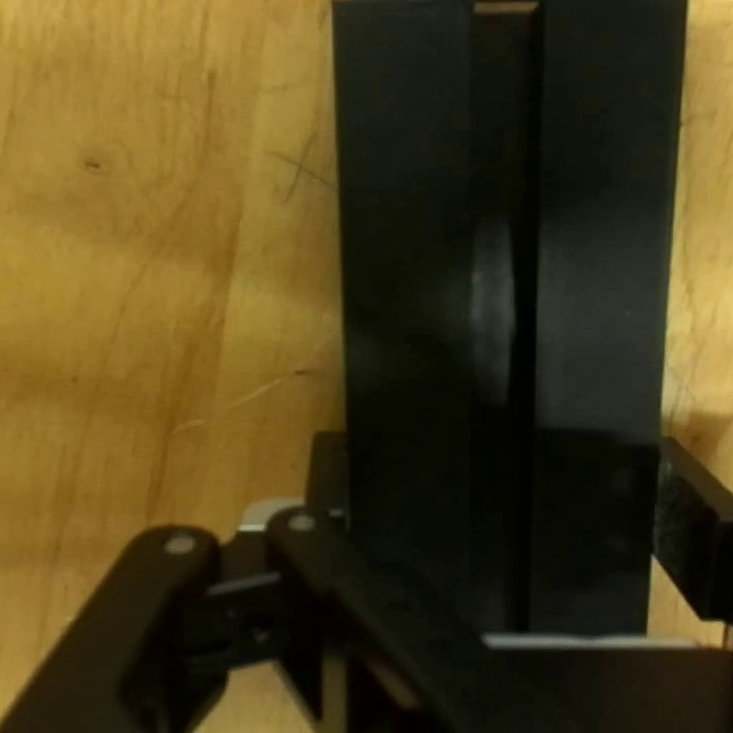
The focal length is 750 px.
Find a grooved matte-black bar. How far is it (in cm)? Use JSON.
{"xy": [615, 39], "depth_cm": 13.2}
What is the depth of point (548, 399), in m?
0.14
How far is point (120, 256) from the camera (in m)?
0.16
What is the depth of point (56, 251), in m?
0.16
